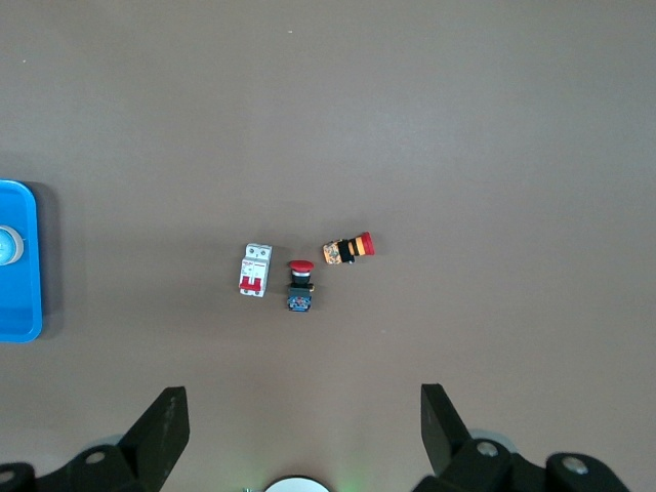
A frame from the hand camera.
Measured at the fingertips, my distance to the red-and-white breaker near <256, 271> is 43.4 centimetres.
